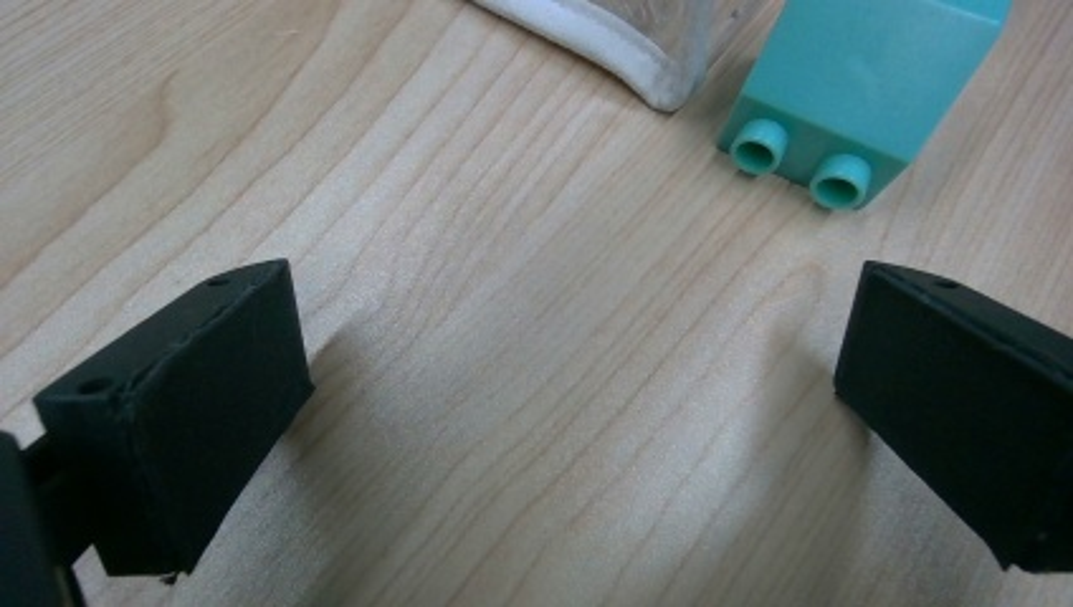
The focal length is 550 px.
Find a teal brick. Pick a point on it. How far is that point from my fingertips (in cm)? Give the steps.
Where the fingertips would meet: pixel (561, 280), depth ≈ 10.8 cm
Teal brick: pixel (874, 87), depth ≈ 9.2 cm
Forward = object depth - fingertip depth = 9.2 - 10.8 = -1.6 cm
Right of the fingertips ≈ 5.2 cm
Down from the fingertips ≈ -3.2 cm
Total distance = √(forward² + right² + down²) = √((-1.6)² + 5.2² + (-3.2)²) = 6.3 cm
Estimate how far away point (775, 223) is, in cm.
10.7
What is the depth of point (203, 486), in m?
0.062
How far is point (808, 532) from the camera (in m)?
0.087
